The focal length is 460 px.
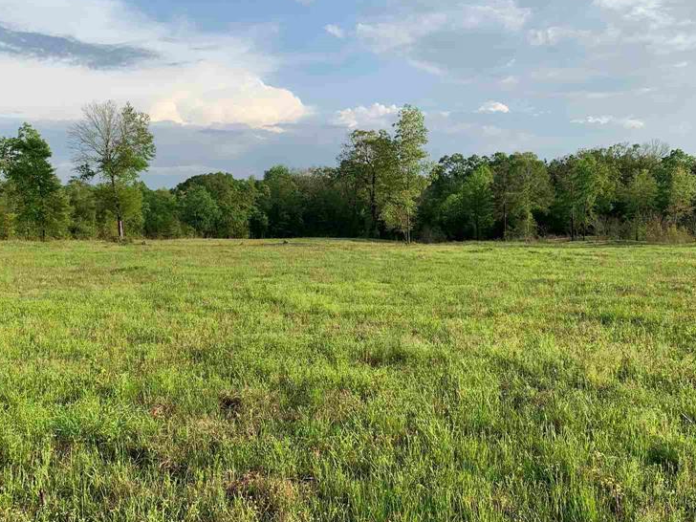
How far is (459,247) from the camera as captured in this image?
39881mm

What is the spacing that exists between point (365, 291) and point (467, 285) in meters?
3.22

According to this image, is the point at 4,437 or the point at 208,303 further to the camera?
the point at 208,303

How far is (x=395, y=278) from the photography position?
53.1ft

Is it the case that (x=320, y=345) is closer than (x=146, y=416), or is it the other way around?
(x=146, y=416)

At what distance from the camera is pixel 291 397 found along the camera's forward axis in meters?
5.31

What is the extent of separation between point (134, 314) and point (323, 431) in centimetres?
697

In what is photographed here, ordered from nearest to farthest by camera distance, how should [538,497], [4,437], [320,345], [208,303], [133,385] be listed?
1. [538,497]
2. [4,437]
3. [133,385]
4. [320,345]
5. [208,303]

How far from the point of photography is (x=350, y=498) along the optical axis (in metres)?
3.42

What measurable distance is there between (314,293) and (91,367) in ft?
23.4

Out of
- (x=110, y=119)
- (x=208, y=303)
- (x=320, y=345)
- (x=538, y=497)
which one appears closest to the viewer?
(x=538, y=497)

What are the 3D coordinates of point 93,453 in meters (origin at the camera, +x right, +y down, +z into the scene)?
(-2.24, 1.68, 4.00)

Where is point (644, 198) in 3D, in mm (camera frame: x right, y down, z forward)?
(36868, -7943, 58768)

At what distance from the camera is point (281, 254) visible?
28668 mm

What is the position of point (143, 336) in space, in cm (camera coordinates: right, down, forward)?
(-361, 131, 798)

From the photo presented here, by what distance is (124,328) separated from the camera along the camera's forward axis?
27.7 feet

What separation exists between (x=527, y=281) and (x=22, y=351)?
13.5 metres

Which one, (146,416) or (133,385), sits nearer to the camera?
(146,416)

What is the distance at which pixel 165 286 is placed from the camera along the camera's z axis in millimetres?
14085

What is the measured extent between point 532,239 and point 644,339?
49.9 m

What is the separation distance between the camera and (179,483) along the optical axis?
362 cm

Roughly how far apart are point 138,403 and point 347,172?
65657 millimetres

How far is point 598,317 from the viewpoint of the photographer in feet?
31.6
